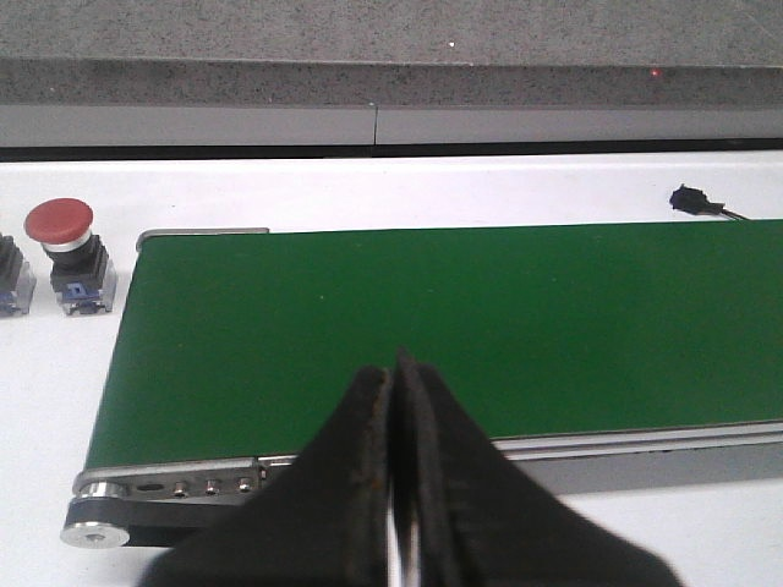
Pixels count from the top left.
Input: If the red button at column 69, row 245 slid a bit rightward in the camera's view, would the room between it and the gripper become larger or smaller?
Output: smaller
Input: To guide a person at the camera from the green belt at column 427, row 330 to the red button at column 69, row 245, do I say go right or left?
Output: left
